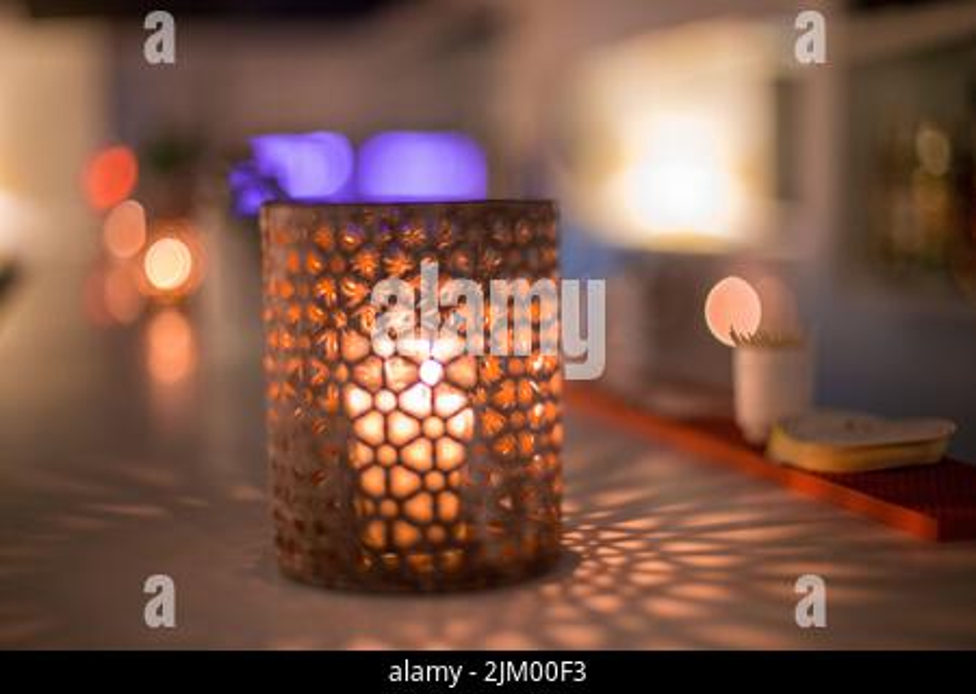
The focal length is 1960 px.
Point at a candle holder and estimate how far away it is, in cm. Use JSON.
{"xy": [408, 406], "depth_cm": 63.0}
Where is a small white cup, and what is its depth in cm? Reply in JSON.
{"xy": [771, 387], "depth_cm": 76.3}
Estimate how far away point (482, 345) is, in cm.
63.1
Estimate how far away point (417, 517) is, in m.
0.63
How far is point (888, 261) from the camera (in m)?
1.02
